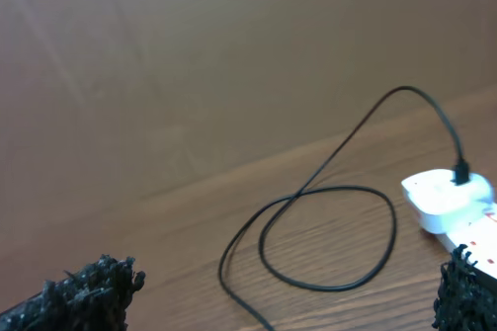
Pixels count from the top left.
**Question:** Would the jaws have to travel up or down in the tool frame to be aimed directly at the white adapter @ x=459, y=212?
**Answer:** Down.

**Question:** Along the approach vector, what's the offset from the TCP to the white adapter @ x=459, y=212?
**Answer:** 0.172m.

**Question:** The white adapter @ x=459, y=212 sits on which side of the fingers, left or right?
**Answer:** Right.

